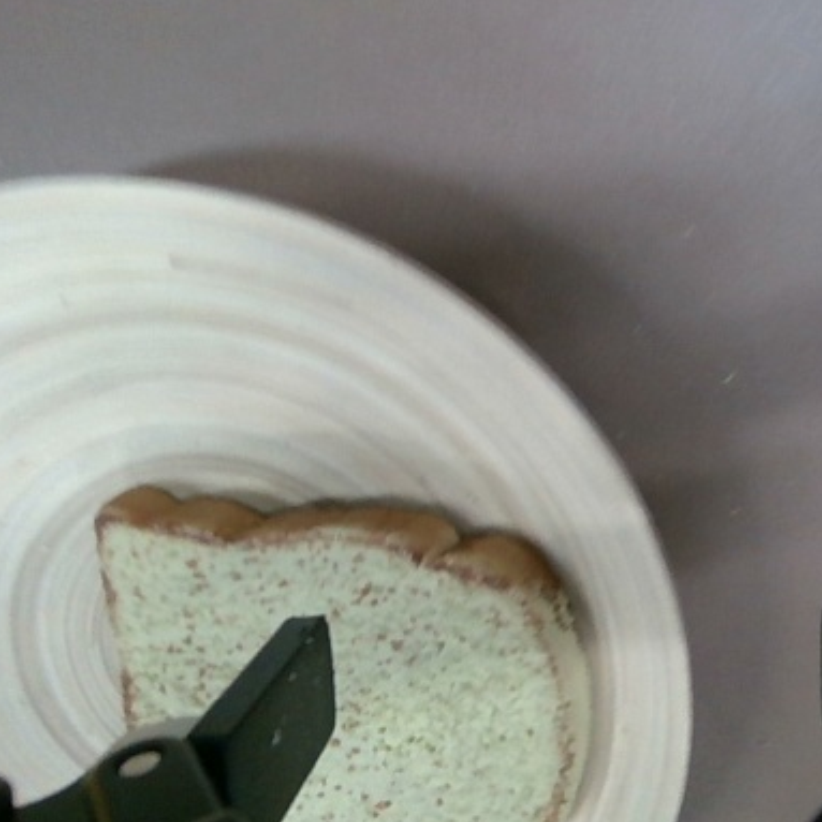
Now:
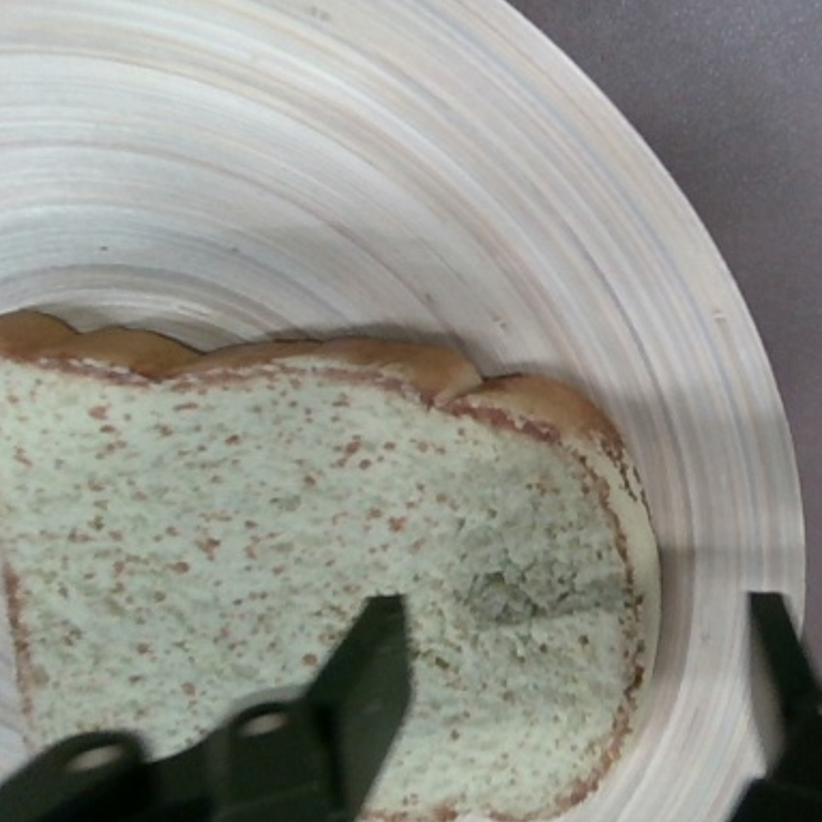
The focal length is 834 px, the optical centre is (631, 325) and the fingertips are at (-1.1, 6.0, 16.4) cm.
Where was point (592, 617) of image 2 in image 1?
[535, 716]
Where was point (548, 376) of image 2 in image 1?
[505, 535]
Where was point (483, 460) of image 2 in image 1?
[456, 601]
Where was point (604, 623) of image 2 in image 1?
[543, 720]
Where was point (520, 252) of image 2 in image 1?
[482, 453]
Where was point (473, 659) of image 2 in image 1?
[452, 745]
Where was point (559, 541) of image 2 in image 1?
[509, 660]
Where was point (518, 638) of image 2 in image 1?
[483, 730]
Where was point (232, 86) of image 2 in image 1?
[286, 345]
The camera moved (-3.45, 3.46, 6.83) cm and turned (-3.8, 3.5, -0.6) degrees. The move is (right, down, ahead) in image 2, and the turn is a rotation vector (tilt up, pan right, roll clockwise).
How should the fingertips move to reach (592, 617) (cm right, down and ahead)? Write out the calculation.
In image 1: (535, 716)
Lens distortion: small
Without the rotation = (535, 716) rotated by (3.8, -3.5, 0.6) degrees = (483, 652)
Parallax in x = 483 - 592 = -109 px
Pixels from centre = 483 - 631 = -148 px
Depth = (focal length * move right - pixels from centre * move ahead) / parallax = (834 * (-3.45) - (-148) * 6.83) / (-109) = (-2877.3 - (-1010.84)) / (-109) = -1866.46 / (-109) = 17.1 cm
Right of the camera = (x - centre x) * depth / focal length = (592 - 631) * 17.1 / 834 = -0.8 cm
Down from the camera = (y - centre y) * depth / focal length = (617 - 325) * 17.1 / 834 = 6.0 cm
Offset = (right, down, depth) - fingertips = (-0.8, 6.0, 17.1) - (-1.1, 6.0, 16.4) = (0.3, 0.0, 0.7) cm
Between the fingers? maybe
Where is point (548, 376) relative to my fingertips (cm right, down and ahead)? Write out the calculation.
In image 1: (505, 535)
Lens distortion: small
Without the rotation = (505, 535) rotated by (3.8, -3.5, 0.6) degrees = (453, 477)
Parallax in y = 477 - 376 = 101 px
Pixels from centre = 477 - 325 = 152 px
Depth = (focal length * move down - pixels from centre * move ahead) / parallax = (834 * 3.46 - 152 * 6.83) / 101 = (2885.64 - 1038.16) / 101 = 1847.48 / 101 = 18.3 cm
Right of the camera = (x - centre x) * depth / focal length = (548 - 631) * 18.3 / 834 = -1.8 cm
Down from the camera = (y - centre y) * depth / focal length = (376 - 325) * 18.3 / 834 = 1.1 cm
Offset = (right, down, depth) - fingertips = (-1.8, 1.1, 18.3) - (-1.1, 6.0, 16.4) = (-0.7, -4.9, 1.9) cm
Between the fingers? no
